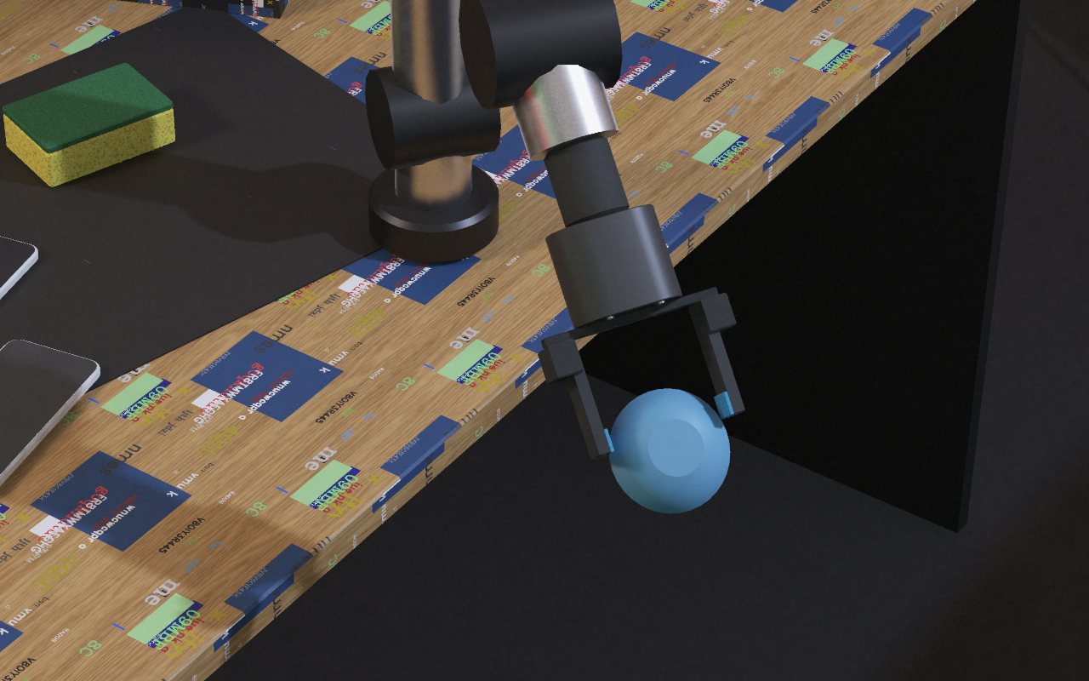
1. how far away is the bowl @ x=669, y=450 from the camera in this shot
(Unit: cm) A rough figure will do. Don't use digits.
one hundred ninety-five centimetres
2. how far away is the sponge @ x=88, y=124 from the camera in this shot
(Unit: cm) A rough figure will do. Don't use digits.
two hundred forty-five centimetres
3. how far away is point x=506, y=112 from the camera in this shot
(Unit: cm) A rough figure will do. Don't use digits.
two hundred fifty-five centimetres
